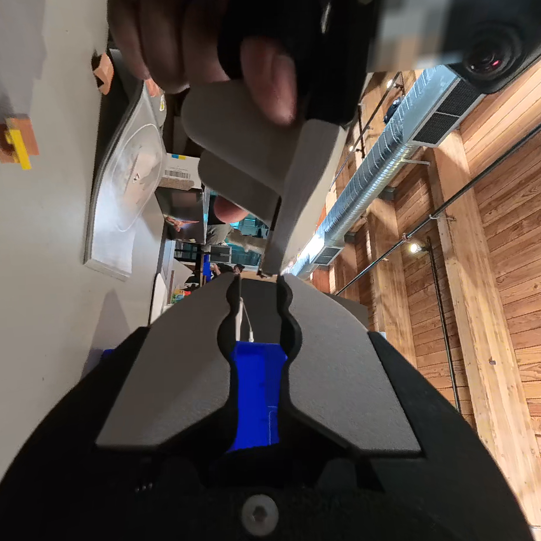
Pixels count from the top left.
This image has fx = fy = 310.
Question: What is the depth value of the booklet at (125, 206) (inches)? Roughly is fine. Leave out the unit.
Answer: 12

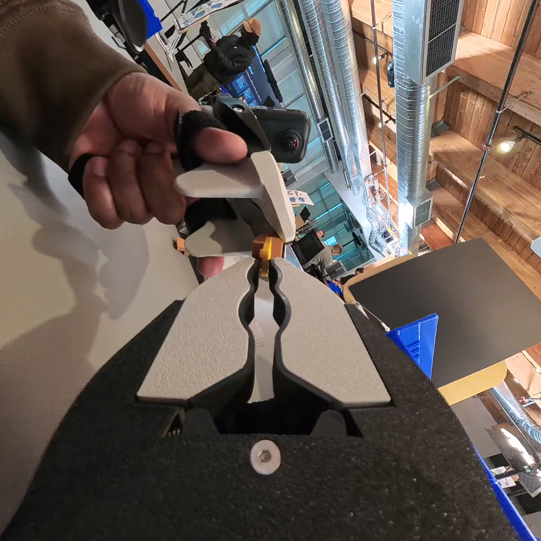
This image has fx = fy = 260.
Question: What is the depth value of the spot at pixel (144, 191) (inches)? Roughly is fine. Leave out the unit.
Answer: 7

